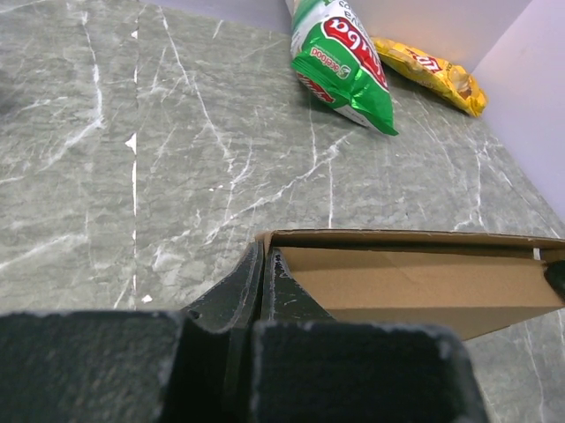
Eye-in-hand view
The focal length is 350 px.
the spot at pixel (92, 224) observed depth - 10.8 inches
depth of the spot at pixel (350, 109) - 17.8 inches
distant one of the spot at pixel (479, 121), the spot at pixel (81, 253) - the spot at pixel (479, 121)
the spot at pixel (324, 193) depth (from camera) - 15.0 inches
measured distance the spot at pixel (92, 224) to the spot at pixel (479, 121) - 25.8 inches
